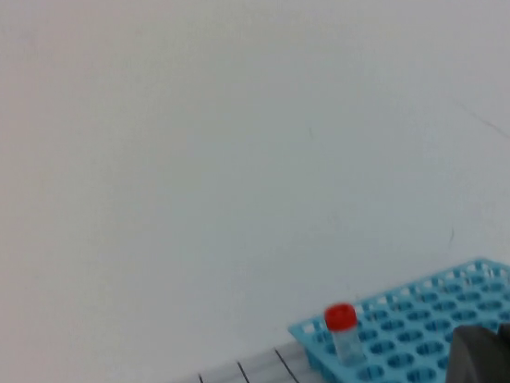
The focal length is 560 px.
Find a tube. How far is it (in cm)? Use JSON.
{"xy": [341, 332], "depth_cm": 53.3}
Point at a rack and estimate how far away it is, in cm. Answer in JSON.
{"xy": [441, 332], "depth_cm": 55.2}
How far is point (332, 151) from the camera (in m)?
0.661
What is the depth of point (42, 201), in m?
0.569
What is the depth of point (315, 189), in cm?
66.6
